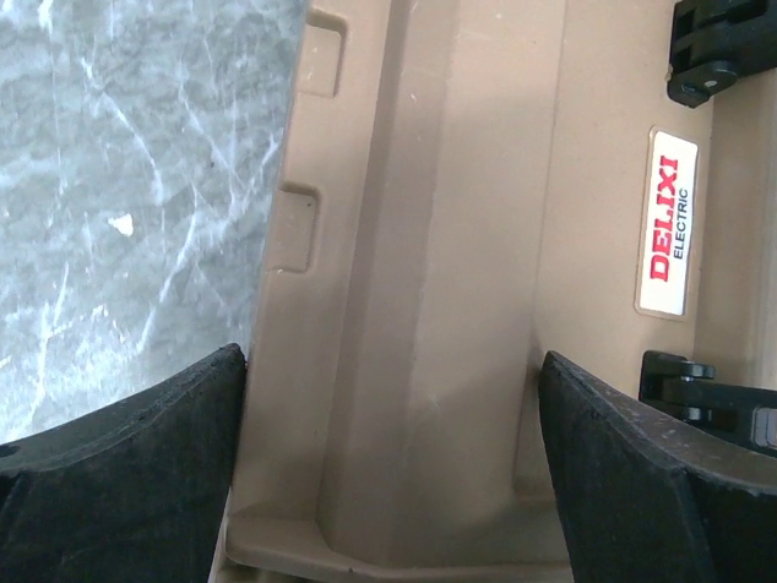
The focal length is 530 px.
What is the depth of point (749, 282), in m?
0.181
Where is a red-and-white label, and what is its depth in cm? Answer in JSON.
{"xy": [674, 152], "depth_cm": 19.3}
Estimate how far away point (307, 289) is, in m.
0.132
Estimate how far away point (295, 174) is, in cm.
13.1
